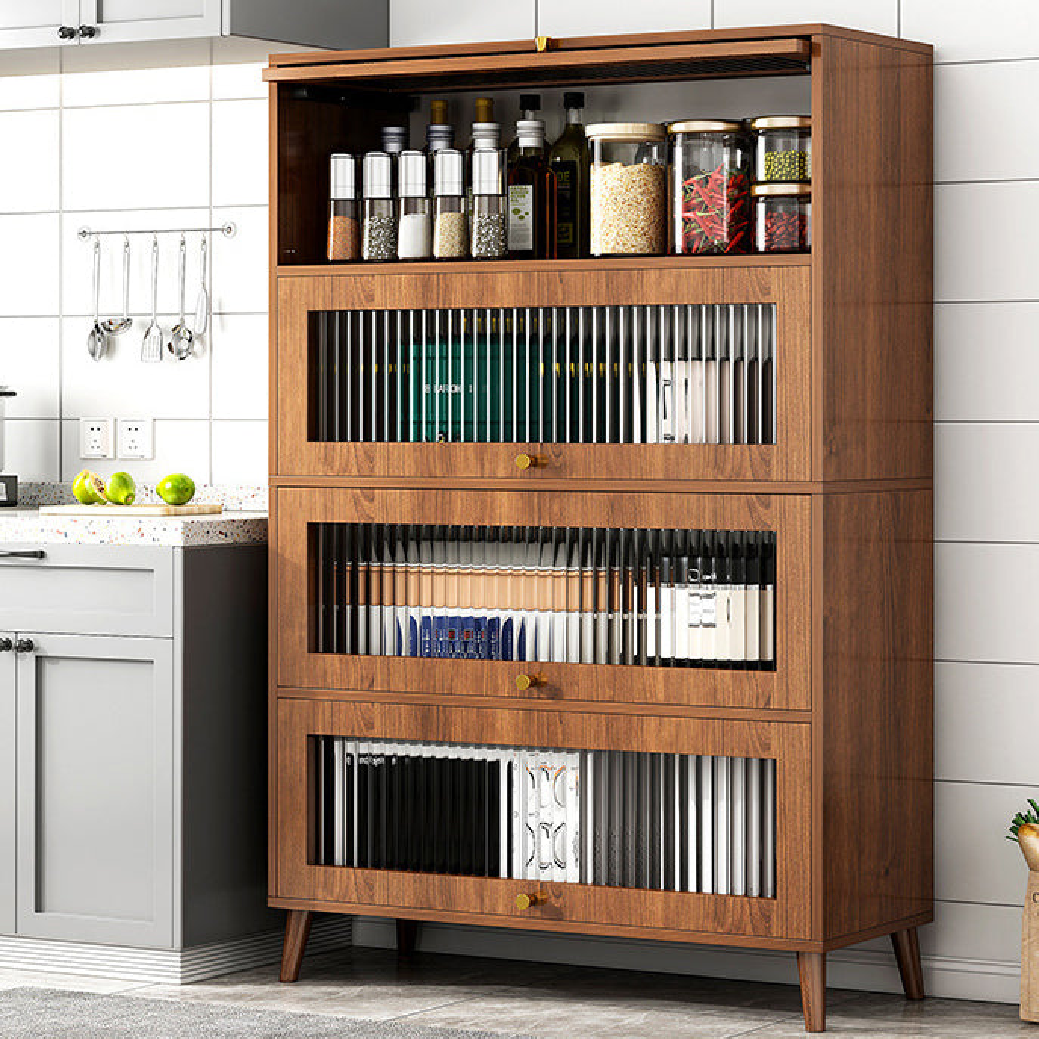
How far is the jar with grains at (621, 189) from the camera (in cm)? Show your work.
Edge pixels: (626, 122), (627, 255)
Actual size ≈ 23.3 cm
Size in pixels = √((627 - 626)² + (255 - 122)²) = 133 px
Focal length ≈ 3470 px
Depth = focal length × actual size / size in pixels = 3470 × 23.3 / 133 = 607.9 cm
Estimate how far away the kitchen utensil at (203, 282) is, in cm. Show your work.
Edge pixels: (206, 238), (198, 339)
Actual size ≈ 21.5 cm
Size in pixels = √((206 - 198)² + (339 - 238)²) = 101 px
Depth = focal length × actual size / size in pixels = 3470 × 21.5 / 101 = 738.7 cm
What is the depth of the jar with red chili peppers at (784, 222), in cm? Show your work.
Edge pixels: (778, 182), (778, 252)
Actual size ≈ 11.9 cm
Size in pixels = 252 - 182 = 70 px
Depth = focal length × actual size / size in pixels = 3470 × 11.9 / 70 = 589.9 cm
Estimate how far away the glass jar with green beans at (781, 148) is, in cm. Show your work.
Edge pixels: (781, 115), (781, 182)
Actual size ≈ 11.4 cm
Size in pixels = 182 - 115 = 67 px
Depth = focal length × actual size / size in pixels = 3470 × 11.4 / 67 = 590.4 cm
